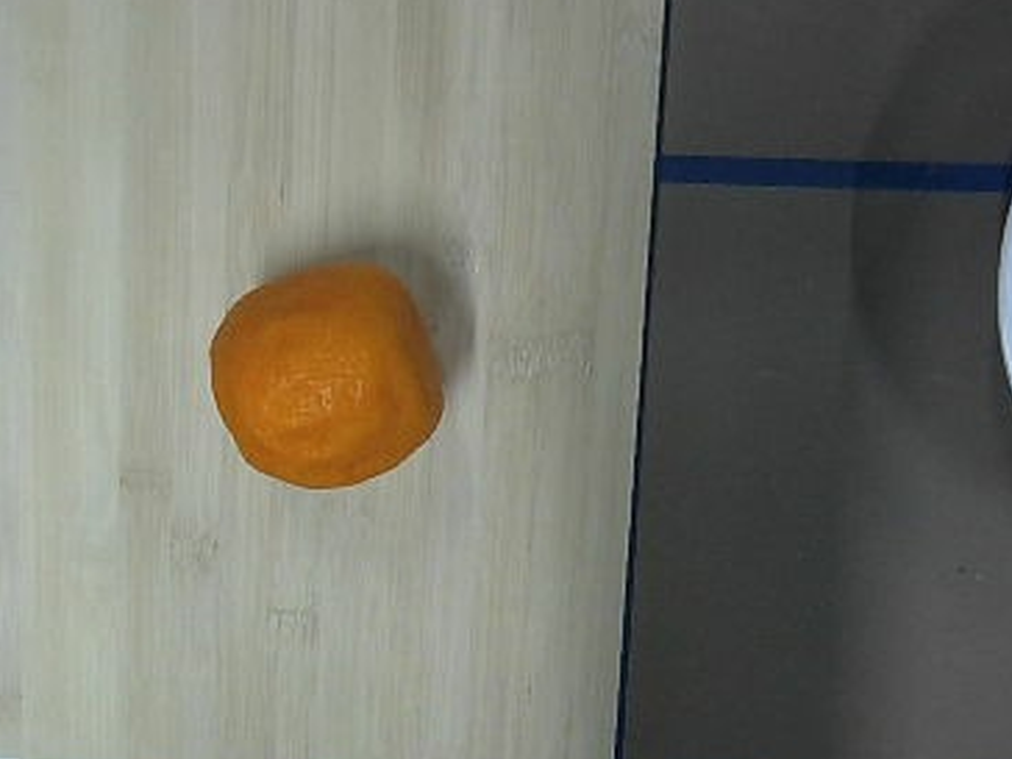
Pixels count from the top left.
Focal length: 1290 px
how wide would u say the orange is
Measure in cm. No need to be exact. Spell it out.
Eight centimetres.
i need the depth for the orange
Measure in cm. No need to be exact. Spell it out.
Forty centimetres.
